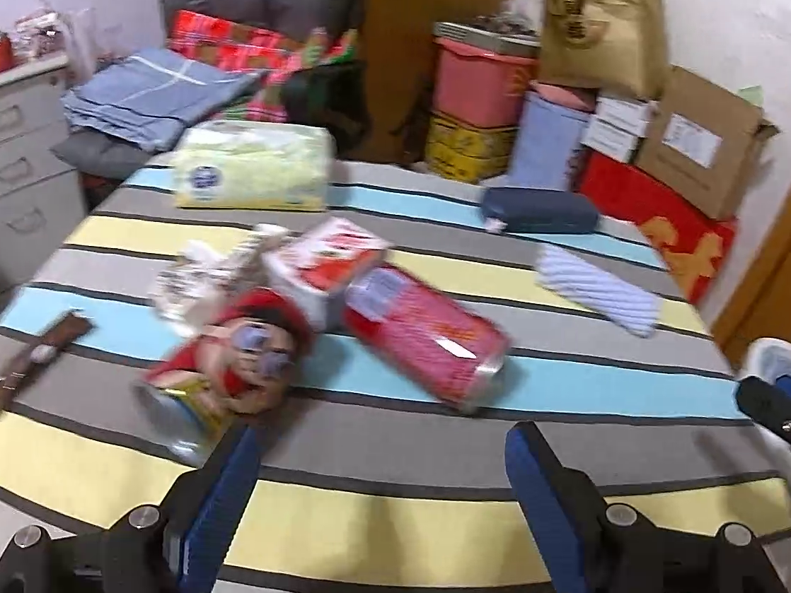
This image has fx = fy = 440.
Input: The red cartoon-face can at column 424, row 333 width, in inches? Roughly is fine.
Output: 2
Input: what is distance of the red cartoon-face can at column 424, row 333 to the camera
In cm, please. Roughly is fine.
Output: 21
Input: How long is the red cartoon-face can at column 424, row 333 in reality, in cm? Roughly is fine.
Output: 9
